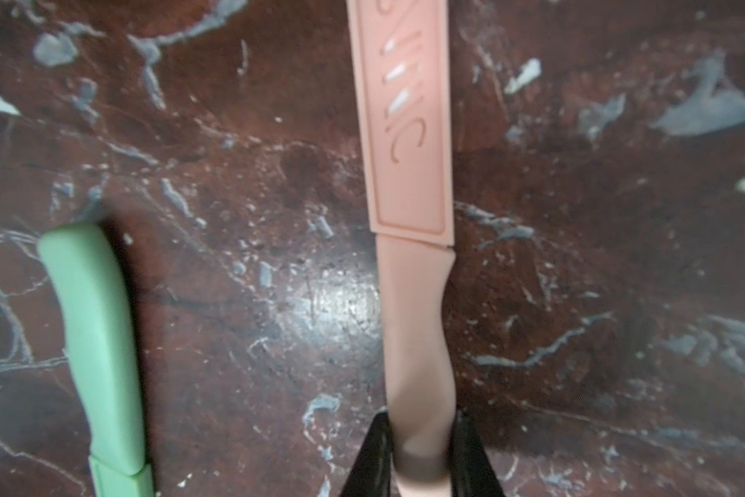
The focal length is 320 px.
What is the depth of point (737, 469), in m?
0.09
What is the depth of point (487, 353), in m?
0.09
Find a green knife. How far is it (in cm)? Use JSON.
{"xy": [74, 249], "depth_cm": 8.7}
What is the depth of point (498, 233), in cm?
7.8
